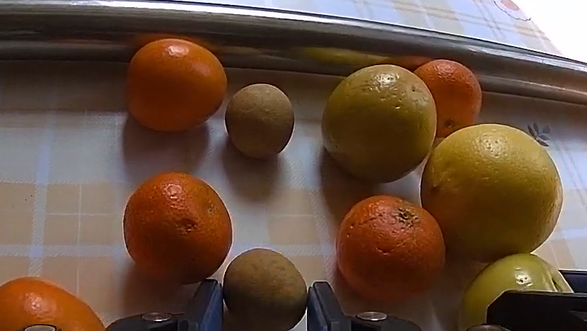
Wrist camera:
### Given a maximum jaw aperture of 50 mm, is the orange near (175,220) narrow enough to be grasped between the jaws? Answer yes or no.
Yes

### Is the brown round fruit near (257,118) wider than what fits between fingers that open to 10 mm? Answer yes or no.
Yes

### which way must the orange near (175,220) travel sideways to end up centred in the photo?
Right

